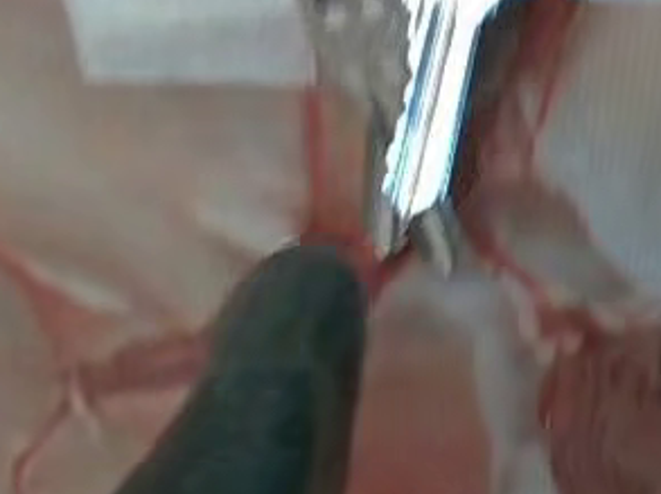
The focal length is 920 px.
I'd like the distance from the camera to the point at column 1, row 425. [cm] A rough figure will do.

17 cm

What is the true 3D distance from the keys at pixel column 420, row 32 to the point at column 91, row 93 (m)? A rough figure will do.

0.05 m

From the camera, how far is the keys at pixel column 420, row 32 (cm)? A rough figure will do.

11 cm

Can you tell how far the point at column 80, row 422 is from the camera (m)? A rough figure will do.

0.17 m

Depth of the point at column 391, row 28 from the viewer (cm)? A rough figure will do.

12 cm

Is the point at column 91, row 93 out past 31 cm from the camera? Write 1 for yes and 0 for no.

0

